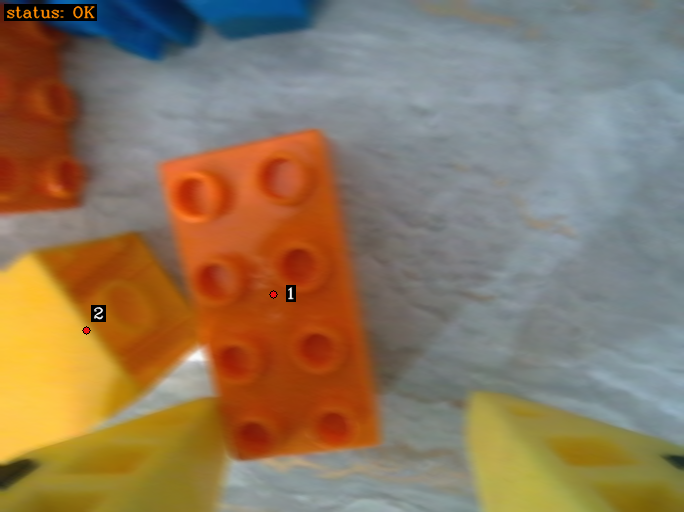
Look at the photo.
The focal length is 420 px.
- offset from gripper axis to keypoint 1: Left by 1.4 cm / up by 3.2 cm.
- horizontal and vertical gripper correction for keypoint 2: Left by 4.5 cm / up by 3.0 cm.
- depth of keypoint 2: 7.1 cm.
